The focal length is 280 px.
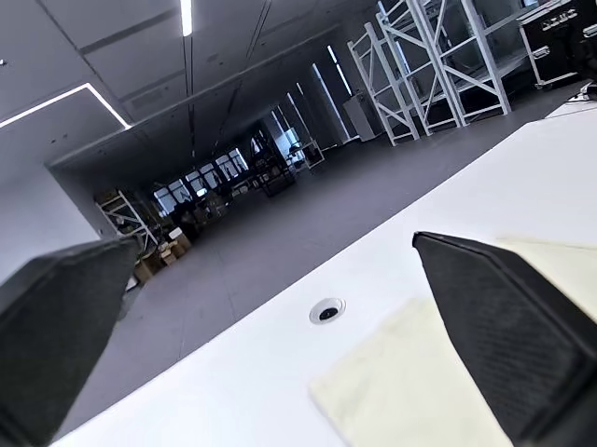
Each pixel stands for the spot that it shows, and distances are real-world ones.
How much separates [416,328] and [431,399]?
9.8 cm

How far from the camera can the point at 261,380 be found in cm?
39.0

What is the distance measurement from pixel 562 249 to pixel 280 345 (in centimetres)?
40.5

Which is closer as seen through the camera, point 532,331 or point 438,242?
point 532,331

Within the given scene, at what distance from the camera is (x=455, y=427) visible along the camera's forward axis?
0.228 m

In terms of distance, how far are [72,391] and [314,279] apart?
542 millimetres

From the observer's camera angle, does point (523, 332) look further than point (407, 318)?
No

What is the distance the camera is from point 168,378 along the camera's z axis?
19.79 inches

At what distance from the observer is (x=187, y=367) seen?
1.666 feet

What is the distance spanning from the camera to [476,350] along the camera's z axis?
6.7 centimetres

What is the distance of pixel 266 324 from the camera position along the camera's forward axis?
51.9 cm

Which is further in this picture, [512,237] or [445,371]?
[512,237]

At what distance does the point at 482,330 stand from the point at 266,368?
15.56 inches

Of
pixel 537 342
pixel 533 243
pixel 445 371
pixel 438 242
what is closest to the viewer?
pixel 537 342

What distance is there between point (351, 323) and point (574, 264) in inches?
10.83

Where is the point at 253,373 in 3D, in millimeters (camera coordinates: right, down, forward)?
(-66, 200, 411)

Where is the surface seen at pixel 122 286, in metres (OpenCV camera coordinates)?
(-0.052, 0.015, 0.083)

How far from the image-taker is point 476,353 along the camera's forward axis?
0.219 ft

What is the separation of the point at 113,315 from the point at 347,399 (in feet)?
0.943

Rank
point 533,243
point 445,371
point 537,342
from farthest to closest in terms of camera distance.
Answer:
1. point 533,243
2. point 445,371
3. point 537,342

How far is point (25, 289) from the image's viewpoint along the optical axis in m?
0.051

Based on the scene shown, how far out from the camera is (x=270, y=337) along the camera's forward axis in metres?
0.475

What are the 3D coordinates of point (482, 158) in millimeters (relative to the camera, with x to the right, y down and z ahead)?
(511, -216, 785)
